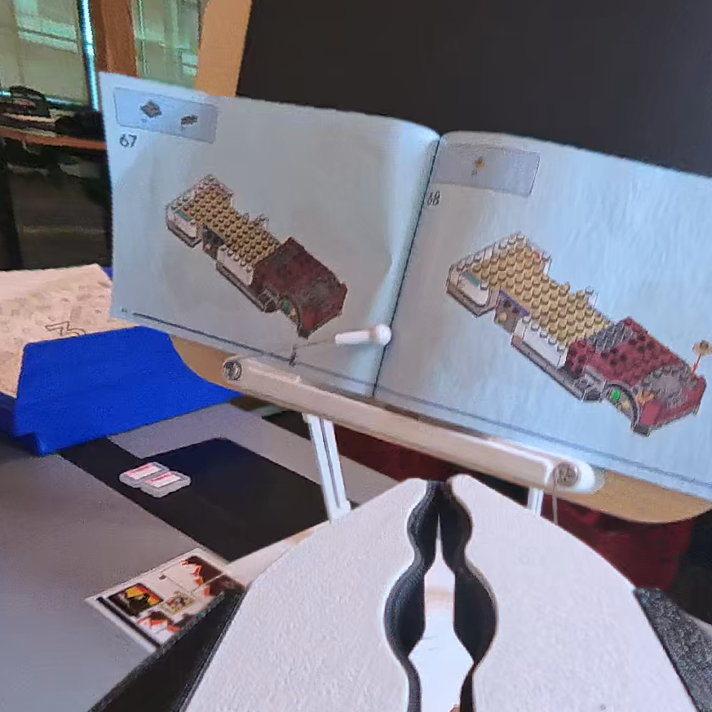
Is it the case that pixel [308, 205] is closer to the camera than the instruction booklet at [473, 285]?
=> No.
Pixel [470, 596] closer than 4.9 centimetres to the lens?
=> No.
How far would I have to move to get from the instruction booklet at [473, 285] to pixel [470, 596] in a straight line? No need to be exact. Spell it out.
=> Twenty-four centimetres.
Please determine how far apart pixel [688, 496] and pixel [308, 205] are. No need to be exact. Spell it out.
=> Twenty-four centimetres.
Depth to pixel [688, 496], please. No need to be exact. Spell it out.
=> Twenty-eight centimetres.
For this image, determine the depth of pixel [313, 295]. No need to be exact. Spell it out.
=> Thirty-six centimetres.
